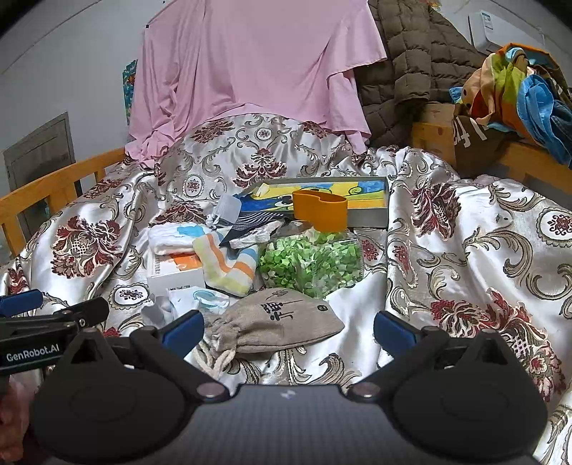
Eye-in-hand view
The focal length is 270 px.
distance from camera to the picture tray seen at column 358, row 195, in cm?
Close to 62.9 cm.
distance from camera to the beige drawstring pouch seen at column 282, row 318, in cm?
Close to 24.8 cm.
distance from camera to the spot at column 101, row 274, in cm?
Close to 33.2 cm.
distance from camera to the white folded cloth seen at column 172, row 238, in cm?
Close to 35.2 cm.
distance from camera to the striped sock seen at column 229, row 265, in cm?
Close to 36.2 cm.
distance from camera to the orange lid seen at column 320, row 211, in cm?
Close to 34.7 cm.
